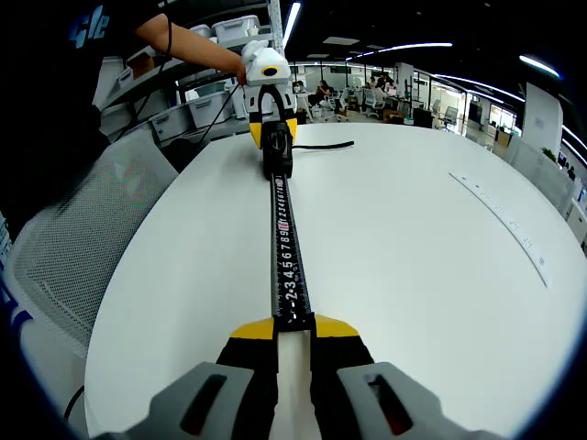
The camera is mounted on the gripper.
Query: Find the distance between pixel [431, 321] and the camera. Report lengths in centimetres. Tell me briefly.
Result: Looking through the camera, pixel [431, 321] is about 11.0 centimetres away.
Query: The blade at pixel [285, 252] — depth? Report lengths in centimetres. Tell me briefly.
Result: From the viewpoint of this photo, the blade at pixel [285, 252] is 16.6 centimetres away.
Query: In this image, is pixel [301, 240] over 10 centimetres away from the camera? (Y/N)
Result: Y.
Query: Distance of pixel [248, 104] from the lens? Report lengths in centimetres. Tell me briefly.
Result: Relative to the camera, pixel [248, 104] sits at a depth of 28.7 centimetres.
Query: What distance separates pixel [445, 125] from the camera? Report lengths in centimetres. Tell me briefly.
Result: Pixel [445, 125] appears at a camera distance of 357.3 centimetres.
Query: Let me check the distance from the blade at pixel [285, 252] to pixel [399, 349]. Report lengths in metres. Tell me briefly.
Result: The 3D distance between the blade at pixel [285, 252] and pixel [399, 349] comes to 0.121 metres.
